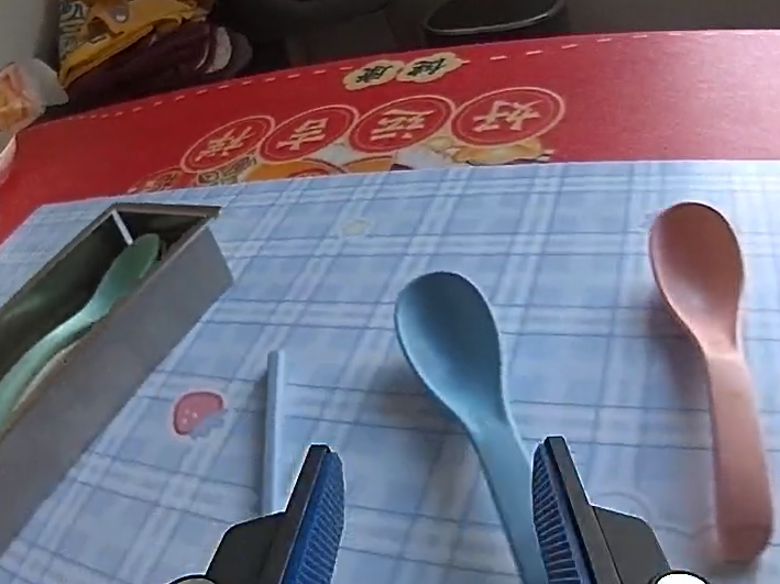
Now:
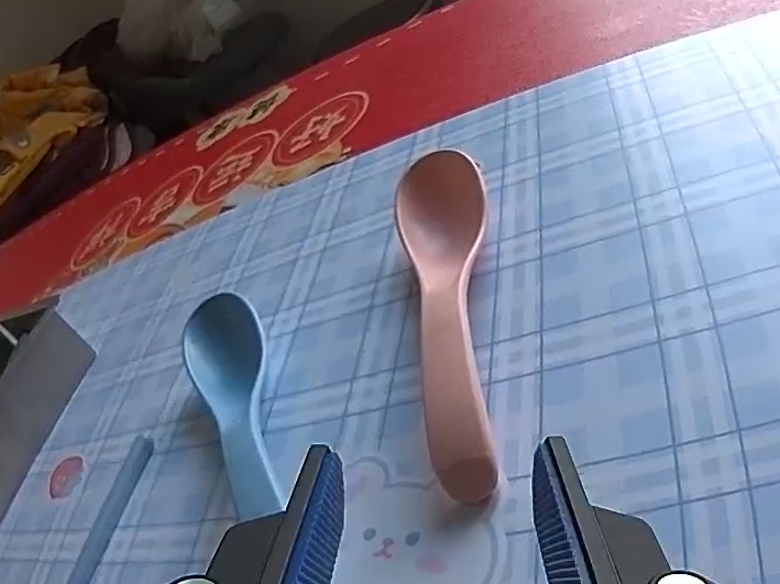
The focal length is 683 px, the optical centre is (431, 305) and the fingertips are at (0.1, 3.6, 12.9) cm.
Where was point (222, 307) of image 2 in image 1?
[447, 287]
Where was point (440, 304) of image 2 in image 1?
[723, 364]
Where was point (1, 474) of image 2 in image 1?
[110, 388]
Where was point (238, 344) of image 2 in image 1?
[466, 333]
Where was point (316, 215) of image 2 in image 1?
[525, 211]
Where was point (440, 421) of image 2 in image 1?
[733, 481]
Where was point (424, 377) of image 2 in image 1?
[712, 432]
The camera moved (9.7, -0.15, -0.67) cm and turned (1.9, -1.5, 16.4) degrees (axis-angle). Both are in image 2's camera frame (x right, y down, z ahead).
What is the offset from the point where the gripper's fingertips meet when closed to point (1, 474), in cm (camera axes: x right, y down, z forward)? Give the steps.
Same point in image 1: (110, 388)
Lens distortion: too large to triangulate
Estimated depth ≈ 28.2 cm
Right of the camera ≈ -21.3 cm
Down from the camera ≈ 8.4 cm
From the fingertips = (right, down, depth) − fingertips = (-21.3, 8.4, 28.2) − (0.1, 3.6, 12.9) = (-21.4, 4.8, 15.3) cm
Between the fingers? no
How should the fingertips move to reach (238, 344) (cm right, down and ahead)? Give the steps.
Same point in image 1: (466, 333)
Lens distortion: small
Without the rotation = (466, 333) rotated by (-1.9, 1.5, -16.4) degrees = (494, 342)
Disparity in x = 494 − 238 = 256 px
Pixels from centre = 494 − 431 = 63 px
Depth = (focal length × move right − pixels from centre × move ahead) / disparity = (683 × 9.7 − 63 × (-0.67)) / 256 = (6625.1 − (-42.21)) / 256 = 6667.31 / 256 = 26.0 cm
Right of the camera ≈ -7.6 cm
Down from the camera ≈ 1.6 cm
From the fingertips = (right, down, depth) − fingertips = (-7.6, 1.6, 26.0) − (0.1, 3.6, 12.9) = (-7.7, -2.0, 13.1) cm
Between the fingers? no
